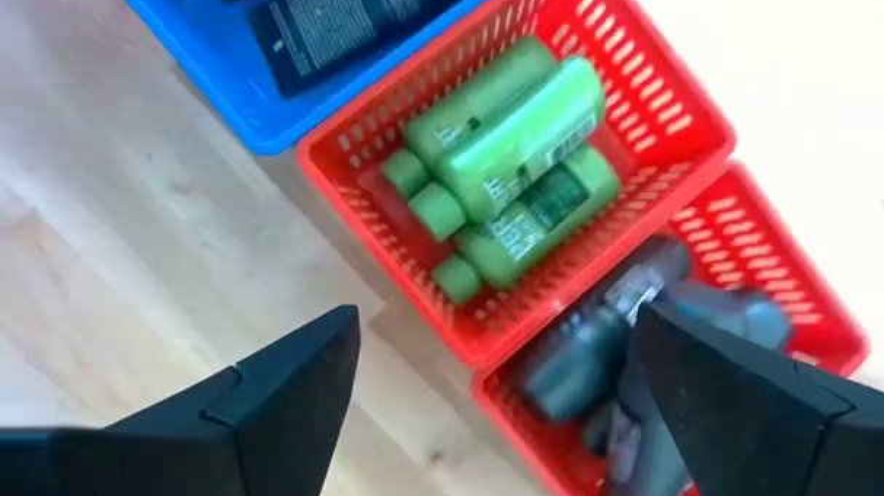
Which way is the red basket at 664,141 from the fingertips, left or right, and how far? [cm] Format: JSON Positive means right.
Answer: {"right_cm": 8.8}
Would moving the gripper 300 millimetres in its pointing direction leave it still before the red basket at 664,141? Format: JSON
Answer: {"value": false}
